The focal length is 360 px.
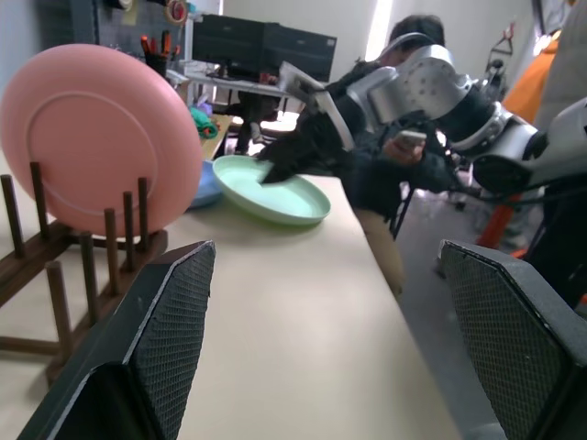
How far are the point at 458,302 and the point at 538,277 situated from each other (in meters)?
0.024

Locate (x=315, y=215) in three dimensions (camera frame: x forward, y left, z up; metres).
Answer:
(0.562, -0.033, 0.008)

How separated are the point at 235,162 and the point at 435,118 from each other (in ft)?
1.149

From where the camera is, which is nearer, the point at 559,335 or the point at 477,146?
the point at 559,335

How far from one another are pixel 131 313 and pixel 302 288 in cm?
32.8

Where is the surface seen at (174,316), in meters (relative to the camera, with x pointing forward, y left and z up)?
(0.073, 0.024, -0.019)

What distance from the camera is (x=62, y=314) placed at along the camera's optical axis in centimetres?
22.6

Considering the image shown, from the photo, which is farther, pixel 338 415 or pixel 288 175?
pixel 288 175

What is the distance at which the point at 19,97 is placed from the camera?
1.031 feet

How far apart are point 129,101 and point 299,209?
314 millimetres

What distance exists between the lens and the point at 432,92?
38.9cm

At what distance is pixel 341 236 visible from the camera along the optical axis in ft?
1.679

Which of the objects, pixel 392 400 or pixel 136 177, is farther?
pixel 136 177

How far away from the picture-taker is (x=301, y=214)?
21.97 inches

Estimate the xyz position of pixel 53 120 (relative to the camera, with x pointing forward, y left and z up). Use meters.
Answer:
(0.326, 0.217, 0.091)

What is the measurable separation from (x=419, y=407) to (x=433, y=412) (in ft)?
0.033

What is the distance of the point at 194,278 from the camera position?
8.7 centimetres

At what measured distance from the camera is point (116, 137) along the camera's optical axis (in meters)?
0.335

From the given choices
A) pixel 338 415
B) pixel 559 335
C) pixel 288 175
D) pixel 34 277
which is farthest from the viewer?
pixel 288 175

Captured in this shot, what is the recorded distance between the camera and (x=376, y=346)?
322 millimetres

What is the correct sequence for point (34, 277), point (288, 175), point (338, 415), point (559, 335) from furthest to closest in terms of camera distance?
point (288, 175)
point (34, 277)
point (338, 415)
point (559, 335)

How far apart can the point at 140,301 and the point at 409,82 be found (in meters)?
0.396

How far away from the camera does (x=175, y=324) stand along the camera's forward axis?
0.073 meters
